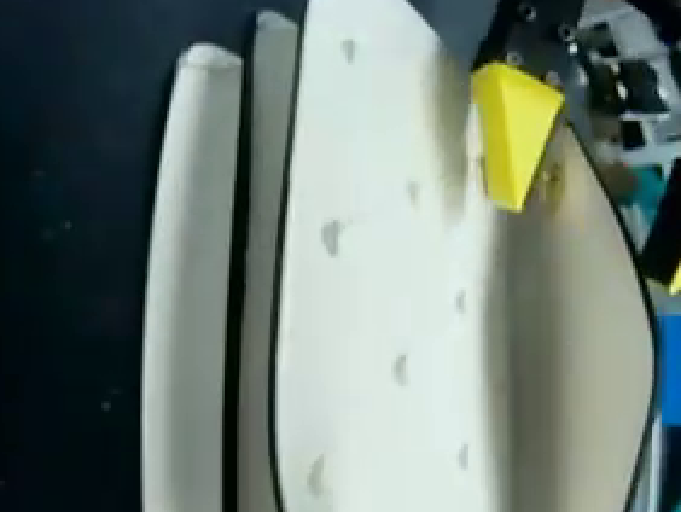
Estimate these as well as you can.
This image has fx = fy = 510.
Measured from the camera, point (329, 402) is 101 mm away.
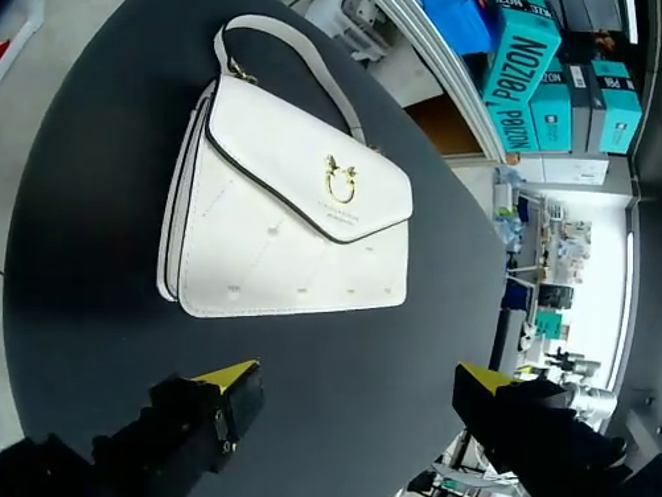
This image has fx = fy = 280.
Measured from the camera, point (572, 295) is 3289 mm away.
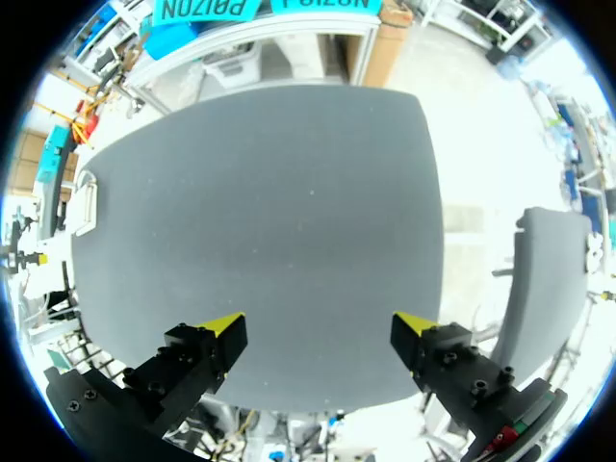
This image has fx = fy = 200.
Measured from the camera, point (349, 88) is 330 mm away.
